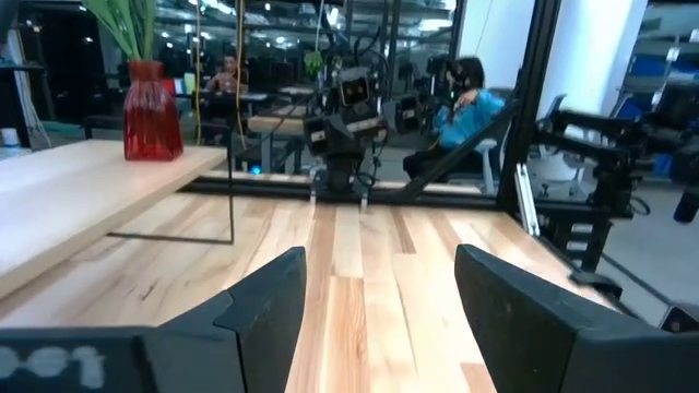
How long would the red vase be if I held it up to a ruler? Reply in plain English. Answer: It's about 4.3 inches long.
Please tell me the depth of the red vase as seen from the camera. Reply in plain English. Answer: Approximately 15.8 inches.
